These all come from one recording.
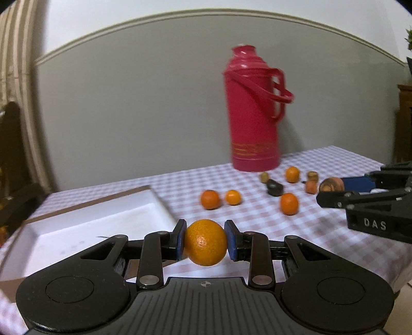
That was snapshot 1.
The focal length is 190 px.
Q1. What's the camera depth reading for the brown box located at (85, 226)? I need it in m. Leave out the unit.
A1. 0.341

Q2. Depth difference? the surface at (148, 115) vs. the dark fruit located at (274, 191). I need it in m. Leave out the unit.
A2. 0.210

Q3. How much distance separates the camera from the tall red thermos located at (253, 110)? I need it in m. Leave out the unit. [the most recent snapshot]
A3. 0.476

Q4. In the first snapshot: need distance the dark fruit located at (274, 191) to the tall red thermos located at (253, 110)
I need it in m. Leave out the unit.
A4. 0.226

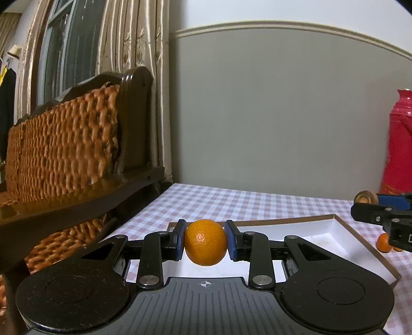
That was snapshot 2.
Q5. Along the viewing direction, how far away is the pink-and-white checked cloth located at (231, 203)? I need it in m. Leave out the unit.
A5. 0.500

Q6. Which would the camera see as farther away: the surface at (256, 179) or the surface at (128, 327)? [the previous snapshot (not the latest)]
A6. surface at (256, 179)

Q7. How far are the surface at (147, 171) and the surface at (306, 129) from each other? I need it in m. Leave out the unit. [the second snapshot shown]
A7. 0.492

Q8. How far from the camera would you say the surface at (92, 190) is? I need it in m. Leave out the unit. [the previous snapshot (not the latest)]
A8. 0.546

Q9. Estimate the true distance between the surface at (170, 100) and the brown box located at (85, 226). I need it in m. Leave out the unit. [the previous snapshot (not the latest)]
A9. 0.450

